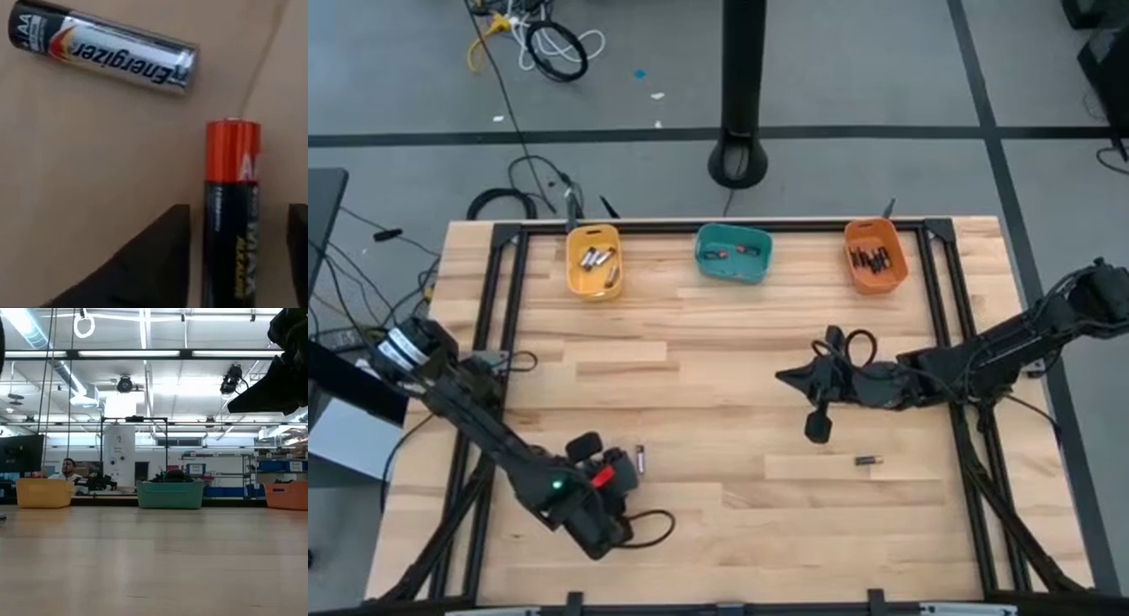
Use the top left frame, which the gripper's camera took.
<question>Not the length, the width: how wide is the silver battery at [107, 46]? Reply in plain English.</question>
<answer>Edge to edge, the silver battery at [107, 46] spans 1.3cm.</answer>
<question>Measure the silver battery at [107, 46] for me, longest side. Reply in plain English.</question>
<answer>A ruler laid along the silver battery at [107, 46] would read about 4.9cm.</answer>
<question>depth from camera for the silver battery at [107, 46]
Reply in plain English.</question>
<answer>The depth at the silver battery at [107, 46] is 10.4cm.</answer>
